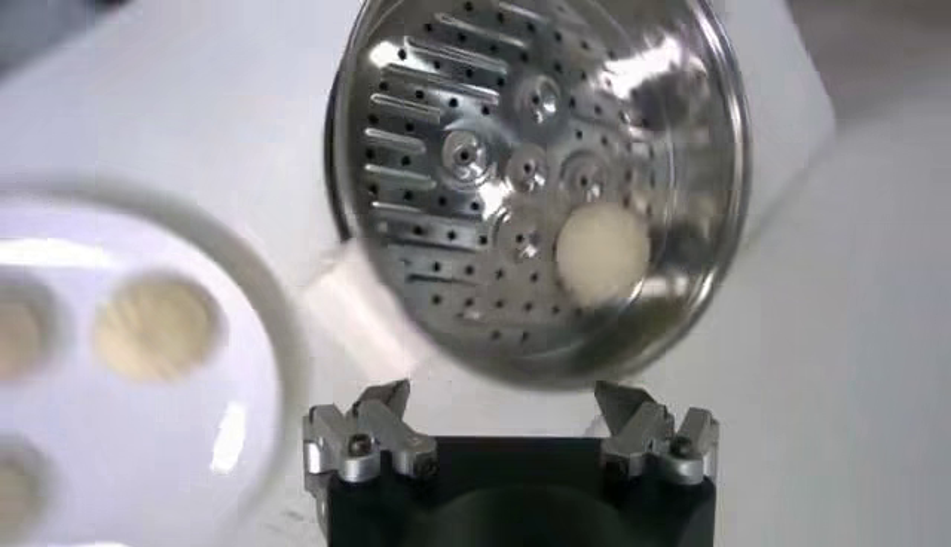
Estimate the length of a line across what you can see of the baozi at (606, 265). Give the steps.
True size: about 8.0 cm
Opposite edges: (589, 204), (617, 302)
Size in pixels = sqrt((617 - 589)^2 + (302 - 204)^2) = 102 px
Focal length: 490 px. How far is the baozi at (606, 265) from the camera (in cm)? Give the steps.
Depth = focal length * true size / size in pixels = 490 * 8.0 / 102 = 38.4 cm
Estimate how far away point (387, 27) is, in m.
0.326
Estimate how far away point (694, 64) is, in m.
0.370
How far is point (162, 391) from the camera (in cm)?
40.6
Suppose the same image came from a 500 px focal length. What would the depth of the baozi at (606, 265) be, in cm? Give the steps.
Depth = focal length * true size / size in pixels = 500 * 8.0 / 102 = 39.2 cm
